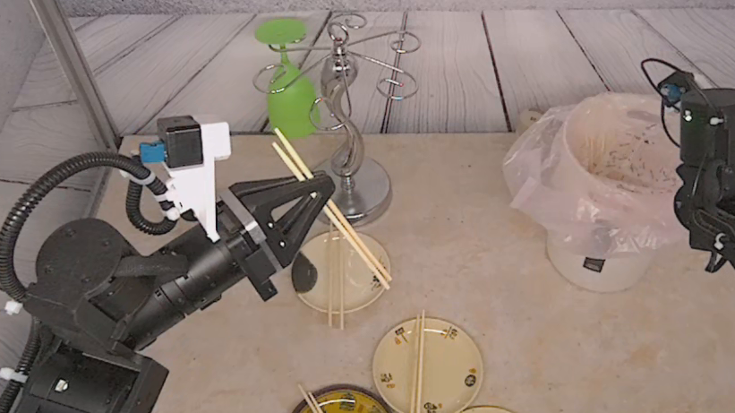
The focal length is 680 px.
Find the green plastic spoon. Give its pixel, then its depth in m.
(293, 92), 1.036 m
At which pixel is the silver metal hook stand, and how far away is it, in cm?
(345, 38), 91.0 cm
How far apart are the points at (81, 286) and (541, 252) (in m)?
0.77
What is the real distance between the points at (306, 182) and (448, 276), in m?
0.54
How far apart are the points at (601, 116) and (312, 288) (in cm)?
49.4
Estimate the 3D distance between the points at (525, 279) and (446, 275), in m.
0.12
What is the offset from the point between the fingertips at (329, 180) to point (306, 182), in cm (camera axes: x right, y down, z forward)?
-1.7, 0.2, -1.7
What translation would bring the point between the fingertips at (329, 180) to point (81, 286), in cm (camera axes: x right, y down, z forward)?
-14.5, 6.8, -13.7
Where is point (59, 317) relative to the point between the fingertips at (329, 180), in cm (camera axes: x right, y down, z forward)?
-15.5, 8.7, -14.4
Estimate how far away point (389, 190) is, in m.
1.14
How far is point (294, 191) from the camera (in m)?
0.54
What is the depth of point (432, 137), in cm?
125.8
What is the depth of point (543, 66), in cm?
116.2
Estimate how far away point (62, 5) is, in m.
1.06
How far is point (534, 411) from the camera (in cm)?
90.4
